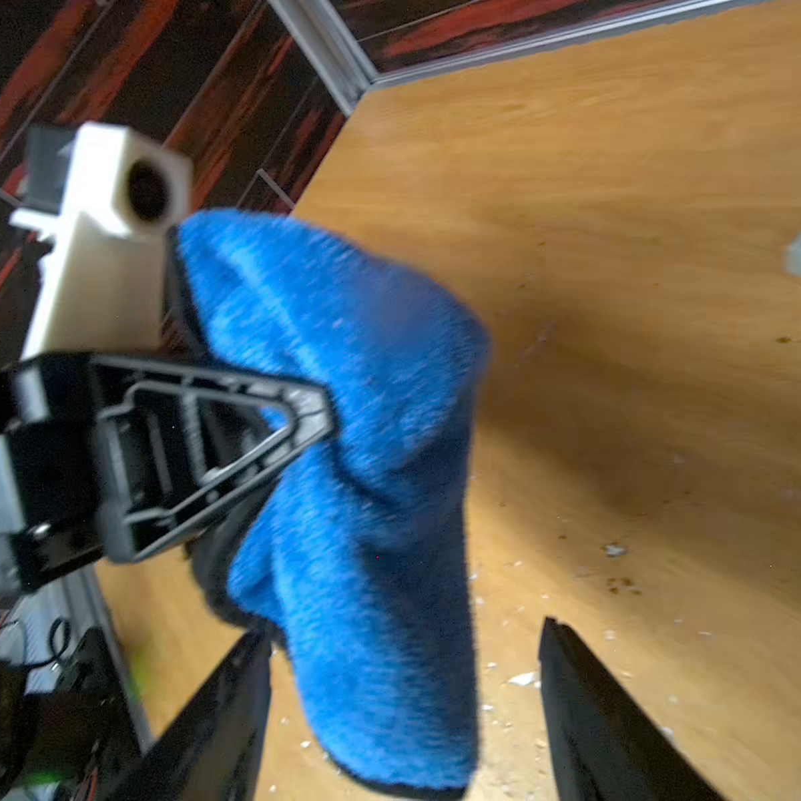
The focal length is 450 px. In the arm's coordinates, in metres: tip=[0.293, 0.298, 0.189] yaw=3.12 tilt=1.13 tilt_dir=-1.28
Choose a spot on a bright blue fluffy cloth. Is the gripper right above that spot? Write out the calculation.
Bright blue fluffy cloth: pixel (348, 565)
Going straight down, the gripper lands at: (466, 668)
Offset right in the picture ≈ -0.014 m
Offset up in the picture ≈ 0.020 m
Picture right, in the arm's axes = (cos(yaw), sin(yaw)) = (cos(3.12), sin(3.12)) = (-1.000, 0.022)
Picture up, in the arm's axes = (-sin(yaw), cos(yaw)) = (-0.022, -1.000)
Move = offset right × picture right + offset up × picture up = -0.014 × (-1.000, 0.022) + 0.020 × (-0.022, -1.000) = (0.014, -0.020) m
Goal = tip + move = (0.293, 0.298) + (0.014, -0.020) = (0.307, 0.278) m
Length of the move = √(0.014² + (-0.020)²) = 0.024 m
Lined up (within 0.02 m)? 0.024 ≥ 0.02, so no
